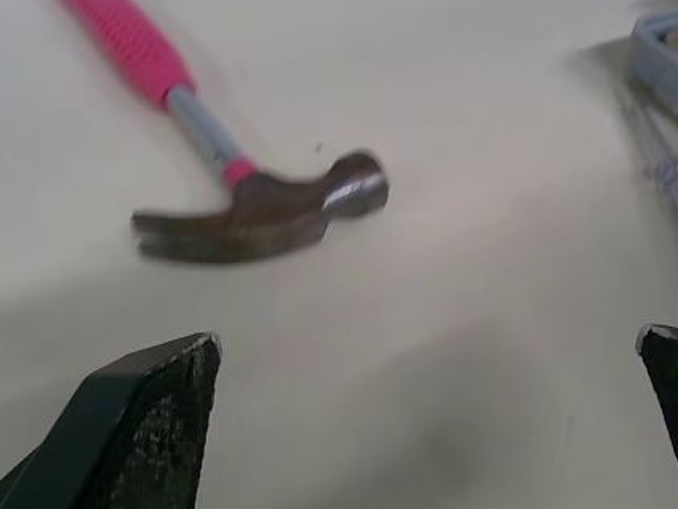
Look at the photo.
Input: The spot at pixel column 336, row 279 closer than the spot at pixel column 176, row 34?
[a] Yes [b] No
Output: [a]
Input: Is the spot at pixel column 435, row 506 nearer than 5.2 centimetres to the camera or not?
[a] Yes [b] No
Output: [b]
Input: The spot at pixel column 616, row 229 is how far from the camera?
[a] 19.0 centimetres [b] 37.6 centimetres
Output: [a]
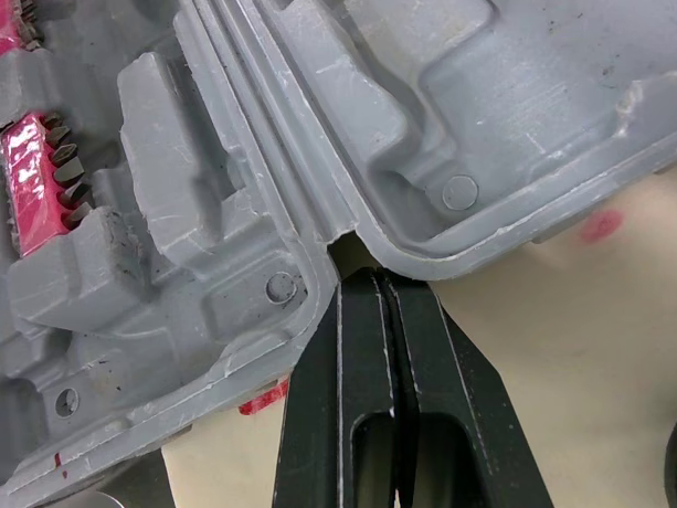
Input: The spot at pixel column 658, row 293 closer than the spot at pixel column 7, row 160?
[a] No [b] Yes
Output: [b]
Input: Is the spot at pixel column 613, row 245 nearer than 4 centimetres to the camera or not?
[a] No [b] Yes
Output: [a]
Input: The spot at pixel column 532, row 96 is how far from the camera?
[a] 9.7 centimetres [b] 2.7 centimetres [c] 1.4 centimetres [d] 5.1 centimetres
Output: [a]
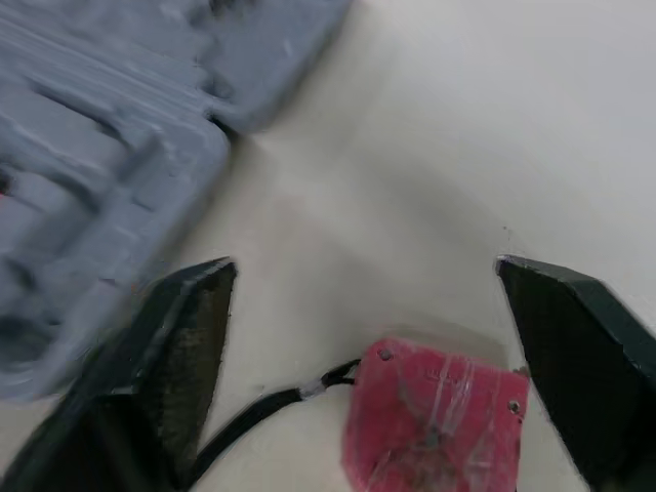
Input: The spot at pixel column 98, row 158 closer than the spot at pixel column 391, row 350?
[a] Yes [b] No
Output: [b]
Input: Is the spot at pixel column 23, row 103 nearer than 28 centimetres to the camera or not?
[a] Yes [b] No
Output: [a]
Input: The spot at pixel column 355, row 137 is how far from the camera?
[a] 9.6 centimetres [b] 19.9 centimetres
Output: [b]
